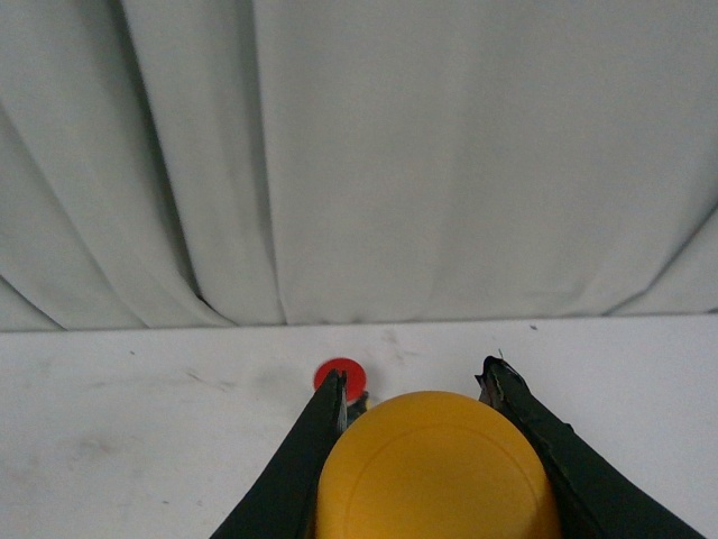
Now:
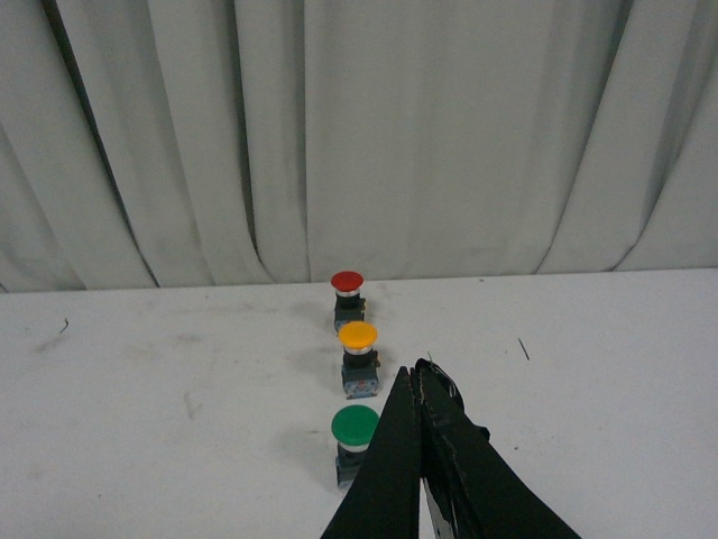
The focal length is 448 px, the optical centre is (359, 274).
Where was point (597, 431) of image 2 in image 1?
out of view
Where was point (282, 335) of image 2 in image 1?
[240, 440]
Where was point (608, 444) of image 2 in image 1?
out of view
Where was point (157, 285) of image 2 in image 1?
[61, 328]
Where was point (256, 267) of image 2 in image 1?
[202, 311]
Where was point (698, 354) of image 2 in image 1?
out of view
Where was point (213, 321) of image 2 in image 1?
[137, 407]
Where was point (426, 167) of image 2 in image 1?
[478, 183]
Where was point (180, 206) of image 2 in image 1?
[62, 235]
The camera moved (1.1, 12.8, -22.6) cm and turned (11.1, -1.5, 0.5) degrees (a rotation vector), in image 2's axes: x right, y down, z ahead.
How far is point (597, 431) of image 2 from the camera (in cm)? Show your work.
Match in image 1: out of view, so can't triangulate
Estimated depth: about 41.7 cm
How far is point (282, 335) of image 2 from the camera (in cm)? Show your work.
Match in image 1: (240, 440)
Lens distortion: small
Without the rotation = (240, 440) rotated by (-11.1, 1.5, -0.5) degrees = (243, 547)
Parallax in y = 547 - 335 = 212 px
Pixels from centre = 547 - 274 = 273 px
Depth = (focal length * move down - pixels from centre * move ahead) / parallax = (448 * 12.8 - 273 * (-22.6)) / 212 = (5734.4 - (-6169.8)) / 212 = 11904.2 / 212 = 56.2 cm
